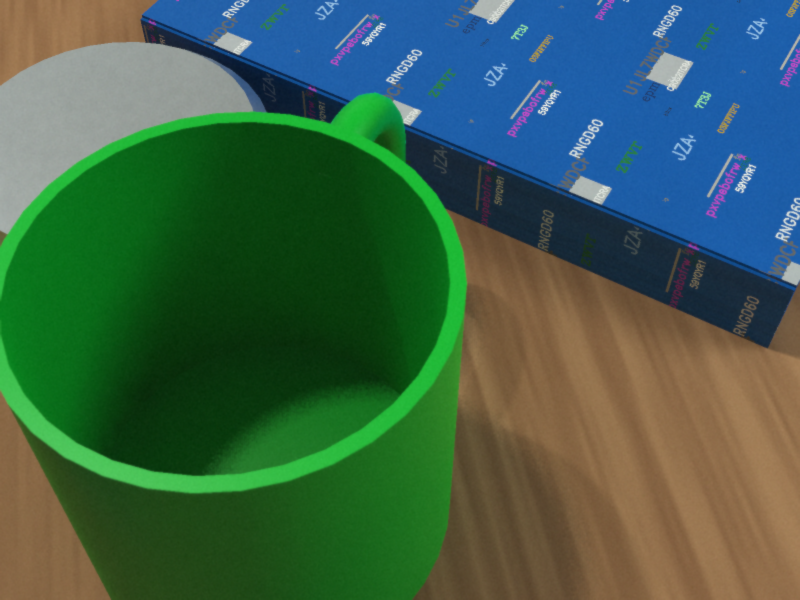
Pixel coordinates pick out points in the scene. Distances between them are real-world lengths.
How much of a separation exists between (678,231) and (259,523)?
0.482ft

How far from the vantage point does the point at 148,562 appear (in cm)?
20.2

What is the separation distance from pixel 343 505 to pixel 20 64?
233 millimetres

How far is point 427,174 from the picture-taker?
1.040 ft

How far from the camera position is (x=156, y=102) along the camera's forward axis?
300 millimetres

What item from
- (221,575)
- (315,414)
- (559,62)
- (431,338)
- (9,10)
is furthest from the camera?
(9,10)

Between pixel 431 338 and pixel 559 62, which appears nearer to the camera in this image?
pixel 431 338

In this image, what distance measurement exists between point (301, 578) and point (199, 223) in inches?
3.31

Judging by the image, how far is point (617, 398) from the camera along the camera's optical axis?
0.28 meters

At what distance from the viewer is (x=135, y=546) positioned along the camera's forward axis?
0.20 metres

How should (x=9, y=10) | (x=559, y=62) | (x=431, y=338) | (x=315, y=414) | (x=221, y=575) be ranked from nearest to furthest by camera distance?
(x=221, y=575) → (x=431, y=338) → (x=315, y=414) → (x=559, y=62) → (x=9, y=10)

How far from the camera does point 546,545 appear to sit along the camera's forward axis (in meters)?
0.26

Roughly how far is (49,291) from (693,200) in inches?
6.44

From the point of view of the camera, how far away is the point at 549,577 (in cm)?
25.5

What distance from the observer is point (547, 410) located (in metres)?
0.28

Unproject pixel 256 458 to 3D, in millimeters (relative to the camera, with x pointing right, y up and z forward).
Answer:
(-35, -38, 269)

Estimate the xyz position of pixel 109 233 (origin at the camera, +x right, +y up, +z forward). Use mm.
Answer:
(-61, 14, 233)

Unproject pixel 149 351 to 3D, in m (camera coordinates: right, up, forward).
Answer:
(-0.060, -0.012, 0.269)

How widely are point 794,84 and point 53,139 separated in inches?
8.10

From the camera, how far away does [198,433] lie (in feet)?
0.90

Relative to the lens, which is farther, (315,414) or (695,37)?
(695,37)

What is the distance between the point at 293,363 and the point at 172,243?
53mm

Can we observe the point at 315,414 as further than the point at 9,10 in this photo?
No
